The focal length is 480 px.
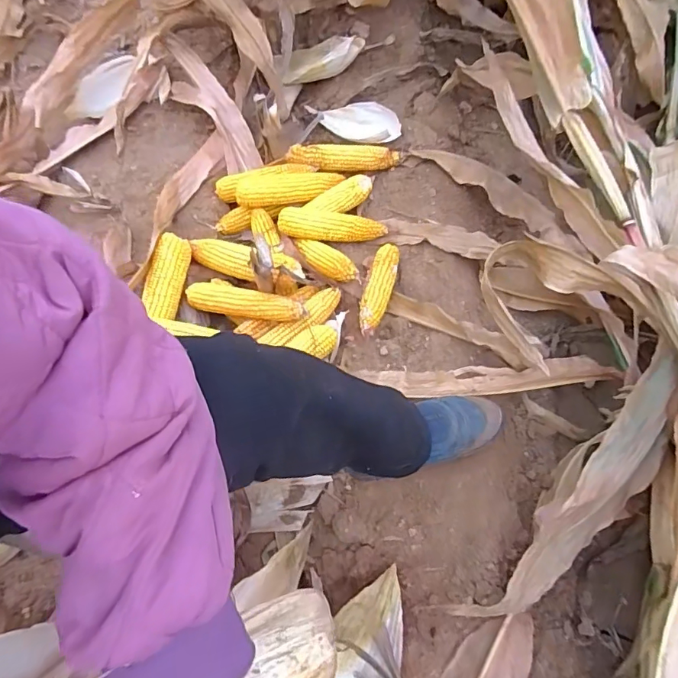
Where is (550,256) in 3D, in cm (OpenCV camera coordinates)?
(26.3, -10.3, 59.1)

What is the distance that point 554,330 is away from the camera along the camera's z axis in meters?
0.82

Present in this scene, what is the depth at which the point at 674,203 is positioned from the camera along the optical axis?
2.092ft

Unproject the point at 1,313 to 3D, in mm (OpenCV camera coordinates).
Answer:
(-123, -9, 173)

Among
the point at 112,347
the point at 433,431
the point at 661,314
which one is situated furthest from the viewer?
the point at 433,431

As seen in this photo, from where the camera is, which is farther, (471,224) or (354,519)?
(471,224)

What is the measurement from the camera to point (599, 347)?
2.748ft

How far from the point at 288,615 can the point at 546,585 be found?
37.1 cm

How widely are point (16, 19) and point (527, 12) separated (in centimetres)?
116.7

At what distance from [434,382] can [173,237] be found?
19.22 inches

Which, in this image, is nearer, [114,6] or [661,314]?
[661,314]

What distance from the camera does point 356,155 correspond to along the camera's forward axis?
2.912ft

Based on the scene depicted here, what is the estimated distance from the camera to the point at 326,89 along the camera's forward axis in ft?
3.40

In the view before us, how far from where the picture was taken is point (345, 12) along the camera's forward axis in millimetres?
1053

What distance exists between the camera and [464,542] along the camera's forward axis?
2.107 feet

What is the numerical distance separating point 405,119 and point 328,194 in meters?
0.25

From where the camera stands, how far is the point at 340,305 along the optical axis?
0.78m

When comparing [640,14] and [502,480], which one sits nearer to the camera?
[502,480]

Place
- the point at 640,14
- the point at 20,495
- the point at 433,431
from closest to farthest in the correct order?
1. the point at 20,495
2. the point at 433,431
3. the point at 640,14

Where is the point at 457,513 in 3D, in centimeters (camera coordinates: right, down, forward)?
(16.5, 24.3, 66.1)

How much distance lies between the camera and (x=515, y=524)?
0.67 m

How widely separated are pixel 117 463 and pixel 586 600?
2.278ft

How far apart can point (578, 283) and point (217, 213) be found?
65.3 centimetres
